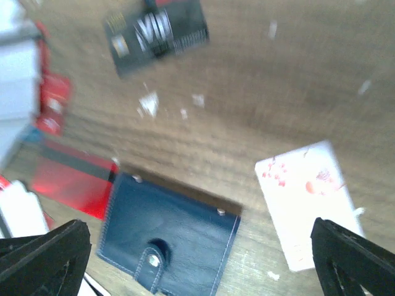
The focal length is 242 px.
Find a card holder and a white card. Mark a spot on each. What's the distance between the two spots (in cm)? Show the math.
Card holder: pixel (169, 243), depth ≈ 18.3 cm
White card: pixel (305, 210), depth ≈ 17.5 cm
Gap across the image ≈ 10.4 cm
Depth gap = 18.3 - 17.5 = 0.8 cm
Distance = sqrt(gap across the image^2 + depth gap^2) = sqrt(10.4^2 + 0.8^2) = 10.4 cm
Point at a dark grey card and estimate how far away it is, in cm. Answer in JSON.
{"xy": [157, 31], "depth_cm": 19.7}
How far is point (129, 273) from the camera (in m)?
0.195
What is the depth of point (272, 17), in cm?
17.6
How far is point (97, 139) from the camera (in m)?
0.215
